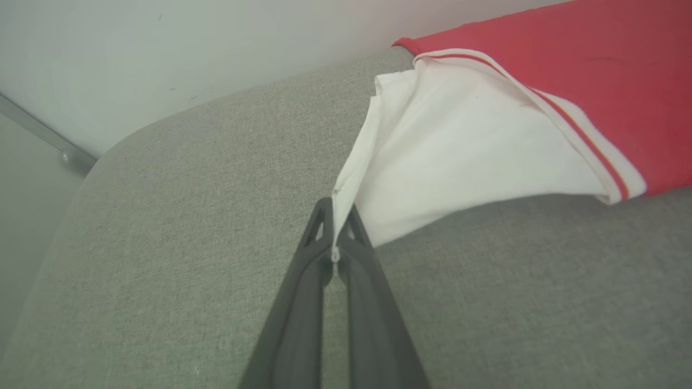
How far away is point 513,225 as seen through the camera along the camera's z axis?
14.1 centimetres

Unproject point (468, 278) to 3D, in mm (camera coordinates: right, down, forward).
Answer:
(63, 47, 132)

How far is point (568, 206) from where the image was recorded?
13.9 cm

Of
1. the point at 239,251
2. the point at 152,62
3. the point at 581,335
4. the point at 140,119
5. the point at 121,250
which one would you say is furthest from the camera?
the point at 140,119

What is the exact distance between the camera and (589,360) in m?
0.105

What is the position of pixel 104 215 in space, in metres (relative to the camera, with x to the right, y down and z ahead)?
(-0.215, 0.026, 0.228)

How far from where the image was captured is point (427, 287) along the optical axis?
0.134 metres

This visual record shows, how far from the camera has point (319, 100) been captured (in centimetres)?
24.7

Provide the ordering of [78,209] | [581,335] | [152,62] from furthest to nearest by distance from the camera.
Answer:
1. [152,62]
2. [78,209]
3. [581,335]

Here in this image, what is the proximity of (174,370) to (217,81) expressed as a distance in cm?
45.3

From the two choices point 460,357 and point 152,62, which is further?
point 152,62

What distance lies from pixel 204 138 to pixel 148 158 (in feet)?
0.209

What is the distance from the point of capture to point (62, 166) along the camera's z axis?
0.497 meters

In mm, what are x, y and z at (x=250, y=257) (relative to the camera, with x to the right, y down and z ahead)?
(-59, 45, 166)

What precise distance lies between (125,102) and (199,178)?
405 millimetres

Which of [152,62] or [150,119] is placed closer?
[152,62]

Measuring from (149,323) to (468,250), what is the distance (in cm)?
19.5

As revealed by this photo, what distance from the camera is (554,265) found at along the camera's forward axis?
12.6 cm

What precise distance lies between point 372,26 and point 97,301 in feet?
1.557

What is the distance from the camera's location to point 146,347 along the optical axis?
15.0 centimetres

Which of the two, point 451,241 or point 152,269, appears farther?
point 152,269

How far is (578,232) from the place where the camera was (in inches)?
5.18

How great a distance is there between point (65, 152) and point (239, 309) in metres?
0.635
